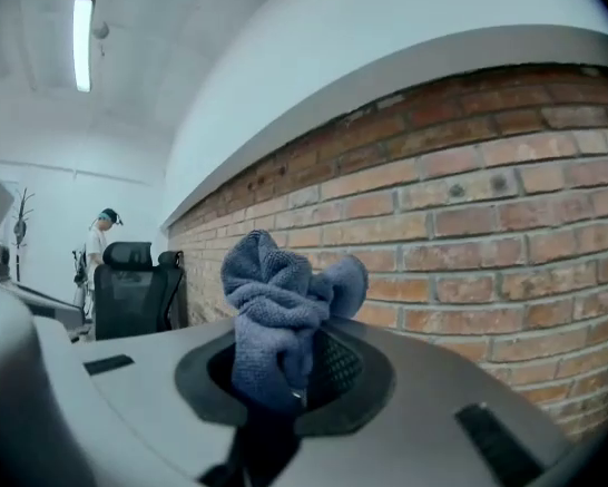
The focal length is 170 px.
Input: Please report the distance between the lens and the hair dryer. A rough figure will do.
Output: No hair dryer in view, so I can't say.
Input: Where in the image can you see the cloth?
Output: (275, 300)
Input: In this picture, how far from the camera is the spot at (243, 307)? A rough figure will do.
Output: 3 inches
